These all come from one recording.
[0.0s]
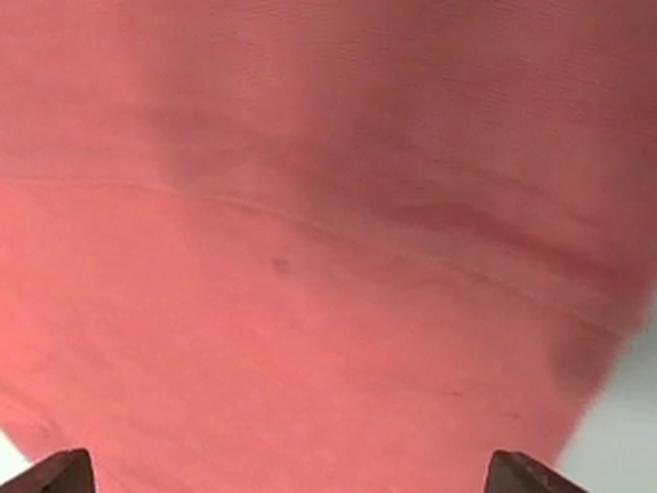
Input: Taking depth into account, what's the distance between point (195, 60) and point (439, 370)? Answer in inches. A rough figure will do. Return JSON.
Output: {"value_in": 3}
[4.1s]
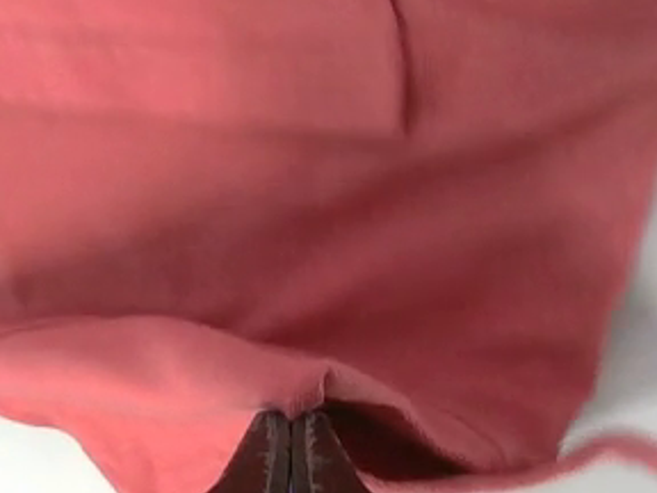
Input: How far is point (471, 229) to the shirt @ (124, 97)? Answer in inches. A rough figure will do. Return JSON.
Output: {"value_in": 4}
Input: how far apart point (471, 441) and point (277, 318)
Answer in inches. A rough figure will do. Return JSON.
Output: {"value_in": 2}
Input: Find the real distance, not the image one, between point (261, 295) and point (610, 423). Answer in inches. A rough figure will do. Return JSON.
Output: {"value_in": 4}
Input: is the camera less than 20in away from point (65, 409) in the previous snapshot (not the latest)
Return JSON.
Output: {"value": true}
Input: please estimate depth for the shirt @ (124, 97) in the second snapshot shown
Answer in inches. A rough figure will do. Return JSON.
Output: {"value_in": 9}
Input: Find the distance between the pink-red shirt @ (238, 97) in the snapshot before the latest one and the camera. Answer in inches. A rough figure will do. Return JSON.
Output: {"value_in": 7}
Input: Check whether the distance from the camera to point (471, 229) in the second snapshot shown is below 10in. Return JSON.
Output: {"value": true}
